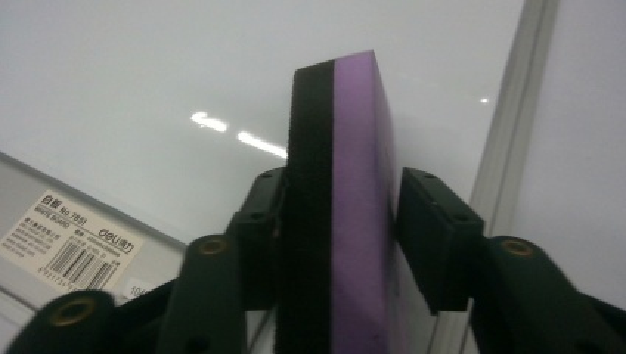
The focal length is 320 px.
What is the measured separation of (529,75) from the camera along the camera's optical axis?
0.168m

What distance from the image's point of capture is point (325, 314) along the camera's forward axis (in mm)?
74

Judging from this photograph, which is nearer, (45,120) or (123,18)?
(45,120)

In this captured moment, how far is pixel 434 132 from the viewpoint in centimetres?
15.7

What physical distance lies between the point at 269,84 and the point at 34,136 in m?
0.125

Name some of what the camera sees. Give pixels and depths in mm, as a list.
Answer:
- eraser (340, 214): 85 mm
- barcode label (71, 247): 133 mm

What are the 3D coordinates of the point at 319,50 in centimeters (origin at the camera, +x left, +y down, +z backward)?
(-0.4, -7.1, -18.1)

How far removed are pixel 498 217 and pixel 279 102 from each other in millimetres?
117

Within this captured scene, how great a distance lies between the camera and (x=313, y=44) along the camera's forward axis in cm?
18.3

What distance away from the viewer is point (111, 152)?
16.0cm

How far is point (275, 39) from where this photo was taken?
0.609 ft

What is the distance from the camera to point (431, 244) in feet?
0.249

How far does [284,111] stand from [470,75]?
0.330 ft

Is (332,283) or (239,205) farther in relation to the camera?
(239,205)

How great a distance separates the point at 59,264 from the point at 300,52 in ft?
0.499

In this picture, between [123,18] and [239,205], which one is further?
[123,18]

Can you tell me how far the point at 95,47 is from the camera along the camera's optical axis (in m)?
0.189

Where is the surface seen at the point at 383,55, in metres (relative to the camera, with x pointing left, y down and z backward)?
(-0.039, -0.067, -0.178)
